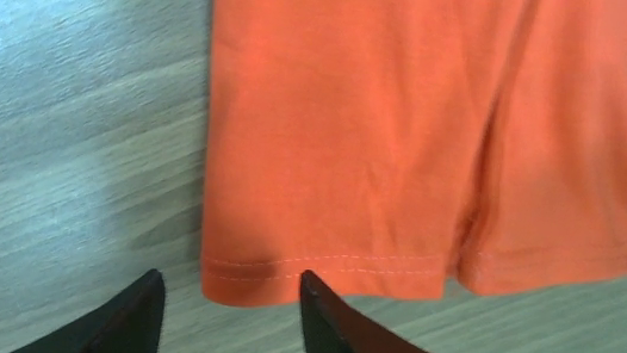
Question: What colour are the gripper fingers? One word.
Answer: Black

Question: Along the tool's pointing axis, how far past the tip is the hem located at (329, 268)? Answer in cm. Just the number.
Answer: 1.8

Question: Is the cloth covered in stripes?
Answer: No, the cloth is a plain solid colour.

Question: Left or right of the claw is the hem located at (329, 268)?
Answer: right

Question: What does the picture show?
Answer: An orange-red piece of fabric, possibly a garment, lies on a greyish wood-grain surface, with two black gripper fingers at the bottom edge.

